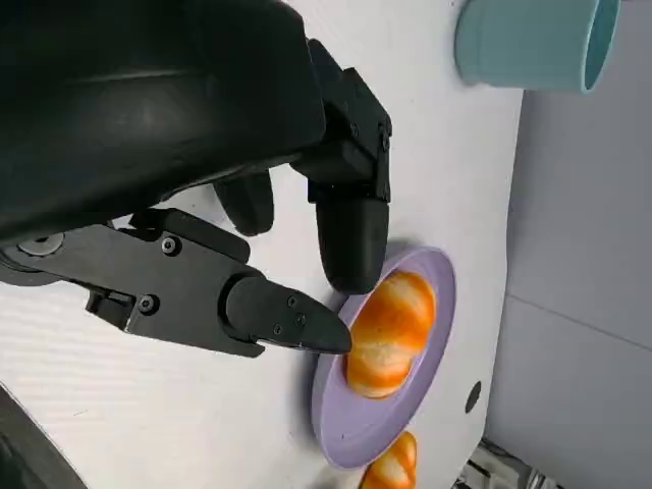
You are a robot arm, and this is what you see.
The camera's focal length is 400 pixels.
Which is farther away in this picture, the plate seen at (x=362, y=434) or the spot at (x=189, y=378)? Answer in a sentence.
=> The plate seen at (x=362, y=434) is further away.
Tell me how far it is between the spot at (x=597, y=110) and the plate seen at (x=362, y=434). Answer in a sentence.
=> They're about 40.8 centimetres apart.
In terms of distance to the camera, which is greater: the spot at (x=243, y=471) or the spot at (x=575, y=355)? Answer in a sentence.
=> The spot at (x=575, y=355) is deeper.
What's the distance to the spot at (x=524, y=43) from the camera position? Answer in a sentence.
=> It's 26.4 centimetres away.
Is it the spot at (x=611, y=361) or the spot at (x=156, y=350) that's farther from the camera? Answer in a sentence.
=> The spot at (x=611, y=361) is further away.
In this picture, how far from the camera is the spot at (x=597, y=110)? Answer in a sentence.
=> That's 41.7 centimetres.
